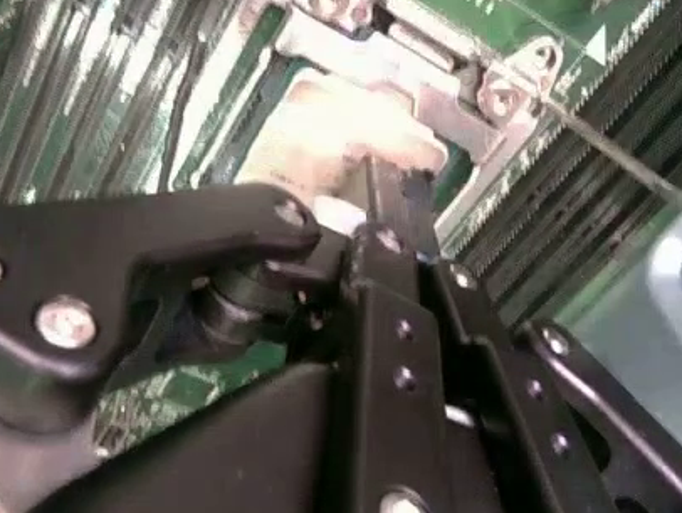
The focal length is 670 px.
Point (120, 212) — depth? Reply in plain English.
Seen from the camera, point (120, 212) lies at a depth of 8.9 cm.
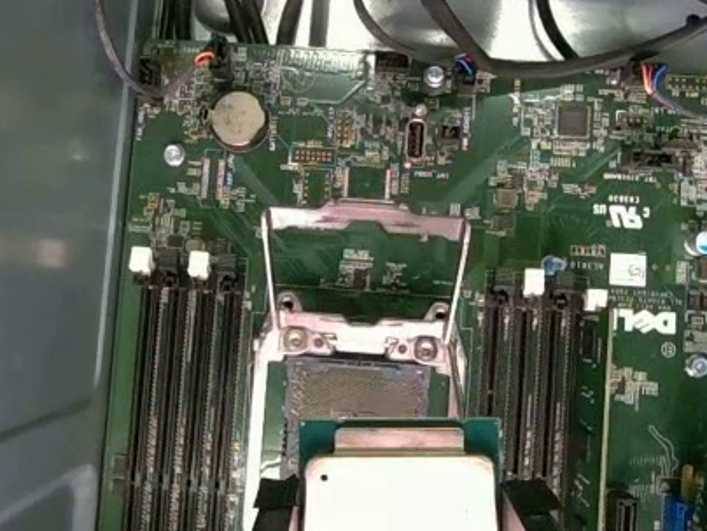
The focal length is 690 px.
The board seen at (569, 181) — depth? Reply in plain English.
Seen from the camera, the board seen at (569, 181) lies at a depth of 25.1 cm.
